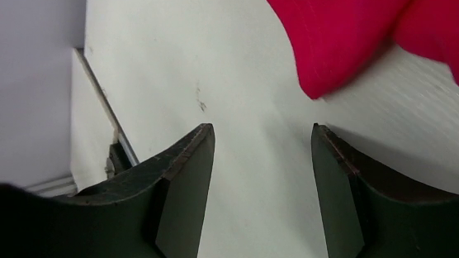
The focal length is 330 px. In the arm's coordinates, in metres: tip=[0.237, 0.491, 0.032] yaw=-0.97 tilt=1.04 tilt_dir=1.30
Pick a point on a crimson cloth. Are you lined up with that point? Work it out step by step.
Crimson cloth: at (318, 83)
Going straight down, the gripper lands at: (296, 122)
Gap right in the image ≈ 0.019 m
Gap up in the image ≈ 0.022 m
Image right, in the arm's axes = (cos(yaw), sin(yaw)) = (cos(-0.97), sin(-0.97)) = (0.565, -0.825)
Image up, in the arm's axes = (-sin(yaw), cos(yaw)) = (0.825, 0.565)
Move = gap right × image right + gap up × image up = 0.019 × (0.565, -0.825) + 0.022 × (0.825, 0.565) = (0.029, -0.003) m
Target = tip + move = (0.237, 0.491) + (0.029, -0.003) = (0.266, 0.488) m
Distance to move = √(0.029² + (-0.003)²) = 0.029 m
Lined up (within 0.02 m)? 0.029 ≥ 0.02, so no
